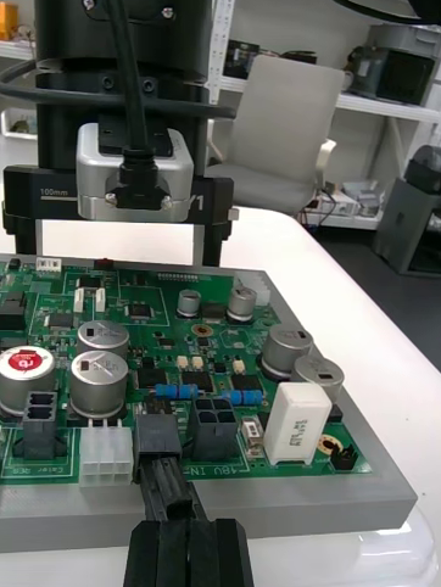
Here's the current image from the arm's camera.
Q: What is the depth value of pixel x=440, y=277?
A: ~306.0 centimeters
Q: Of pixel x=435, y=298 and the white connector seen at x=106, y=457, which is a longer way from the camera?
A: Pixel x=435, y=298
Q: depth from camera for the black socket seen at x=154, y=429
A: ~12.9 centimeters
